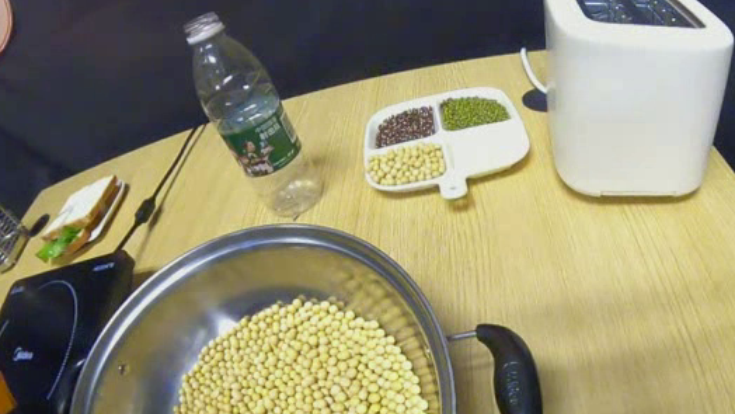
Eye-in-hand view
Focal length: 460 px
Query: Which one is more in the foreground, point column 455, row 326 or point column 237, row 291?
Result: point column 455, row 326
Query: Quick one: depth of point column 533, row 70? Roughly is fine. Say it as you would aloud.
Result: fifty-one centimetres
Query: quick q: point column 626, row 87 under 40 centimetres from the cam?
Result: yes
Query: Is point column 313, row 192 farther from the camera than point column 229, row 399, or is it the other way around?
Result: point column 313, row 192
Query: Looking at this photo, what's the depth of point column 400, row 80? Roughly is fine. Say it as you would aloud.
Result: sixty centimetres
